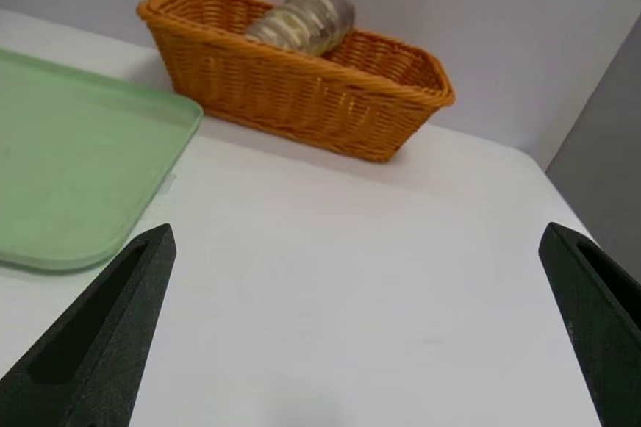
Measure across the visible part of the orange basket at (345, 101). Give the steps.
True span ≈ 25.4 cm
Edges: (151, 33), (431, 115)
Span in pixels = √((431 − 151)² + (115 − 33)²) = 292 px
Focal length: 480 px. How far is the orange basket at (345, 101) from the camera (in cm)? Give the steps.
Distance from the camera = focal length × true span / span in pixels = 480 × 25.4 / 292 = 41.8 cm
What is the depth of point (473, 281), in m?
0.359
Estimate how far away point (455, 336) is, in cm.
30.3
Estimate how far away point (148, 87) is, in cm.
45.4
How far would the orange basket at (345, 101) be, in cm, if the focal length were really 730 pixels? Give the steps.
Distance from the camera = focal length × true span / span in pixels = 730 × 25.4 / 292 = 63.5 cm
